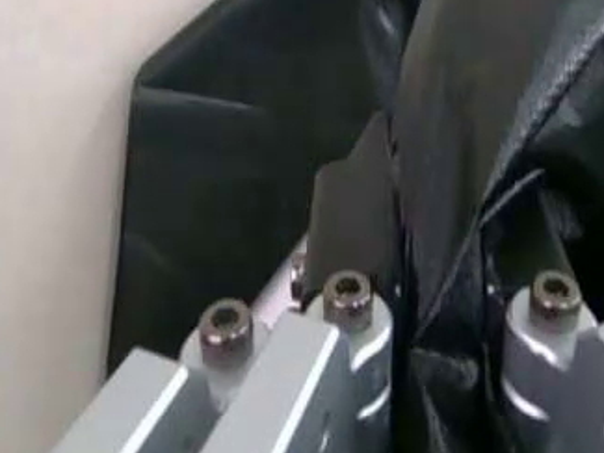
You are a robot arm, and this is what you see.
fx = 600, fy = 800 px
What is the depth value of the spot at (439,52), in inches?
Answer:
Its depth is about 4.2 in.
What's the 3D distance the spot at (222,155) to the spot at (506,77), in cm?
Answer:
The distance is about 25.7 cm.
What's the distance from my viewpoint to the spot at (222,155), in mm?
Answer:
That's 341 mm.
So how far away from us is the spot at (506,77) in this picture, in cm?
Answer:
9.7 cm or so.
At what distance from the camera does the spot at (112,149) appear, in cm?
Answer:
Approximately 33.4 cm.
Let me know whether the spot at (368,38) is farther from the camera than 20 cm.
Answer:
yes
